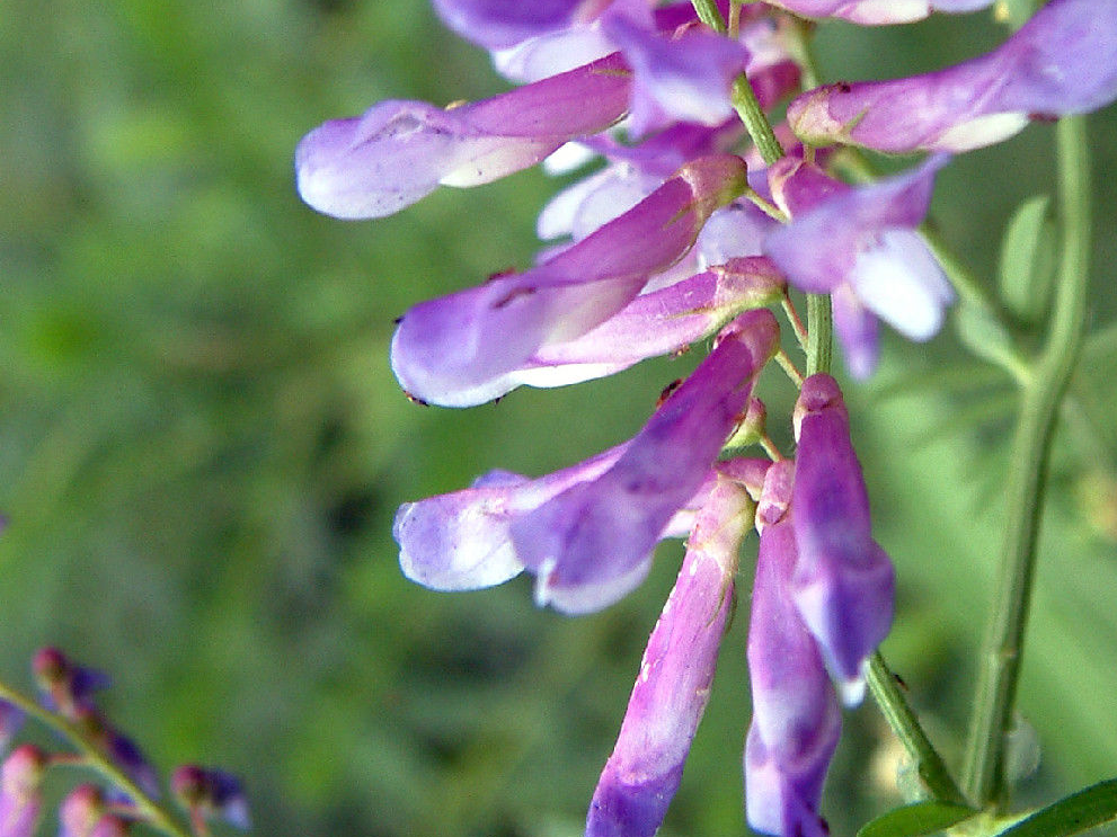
Estimate the real-world distance between the green stem at column 1033, row 474 and the purple flower at column 789, row 700.
Roughly 20 mm.
Range to the purple flower at column 789, row 700?
Roughly 90 mm.
What's the distance from my viewpoint to the curved flower tube at column 996, row 82?
Roughly 92 mm.
